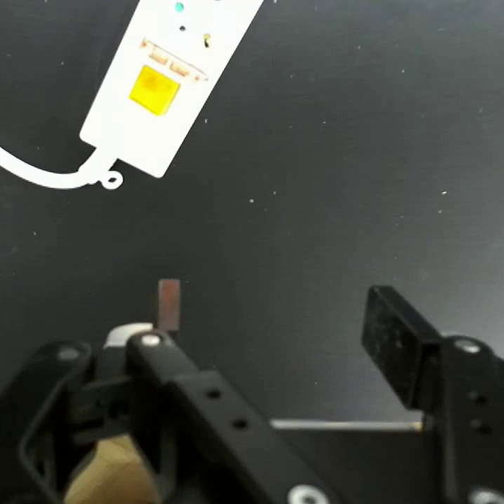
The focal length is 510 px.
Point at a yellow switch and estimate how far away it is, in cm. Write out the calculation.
Pixel: (155, 89)
Endpoints: (135, 81), (171, 101)
Span in pixels = sqrt((171 - 135)^2 + (101 - 81)^2) = 41 px
True span ≈ 2.0 cm
Depth = focal length * true span / span in pixels = 510 * 2.0 / 41 = 24.9 cm
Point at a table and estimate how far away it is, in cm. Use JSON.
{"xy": [362, 176], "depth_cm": 32.1}
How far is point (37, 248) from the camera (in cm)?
34.9
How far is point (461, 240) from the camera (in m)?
0.345
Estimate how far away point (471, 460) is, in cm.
7.7
